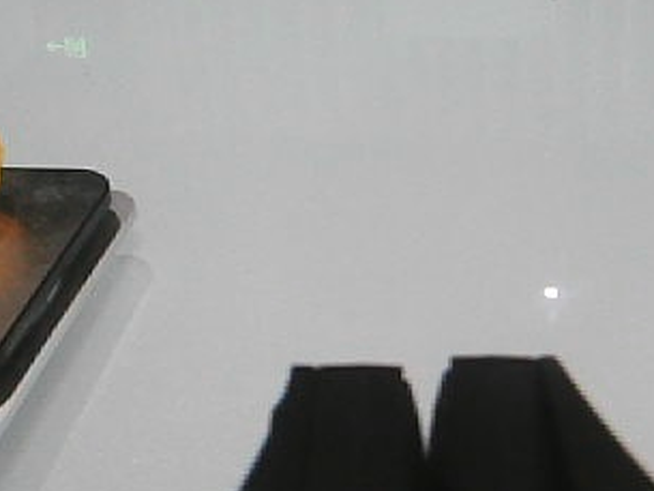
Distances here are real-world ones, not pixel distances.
<question>Kindly provide the distance between the point at <123, 183> and the point at <470, 116>. Answer in a sentence.</question>
<answer>It's about 18.8 cm.</answer>
<question>Camera-wise, the point at <457, 350> or the point at <232, 31>, which is closer? Tell me briefly.</question>
<answer>The point at <457, 350>.</answer>
<question>Depth of the point at <537, 153> from the viewer? Tell me briefly.</question>
<answer>Around 53.0 cm.</answer>
<question>Depth of the point at <470, 116> from the viewer? Answer in a sentence.</question>
<answer>It's 57.1 cm away.</answer>
<question>Let me know the depth of the point at <301, 204>. Answer in a sentence.</question>
<answer>It's 50.6 cm away.</answer>
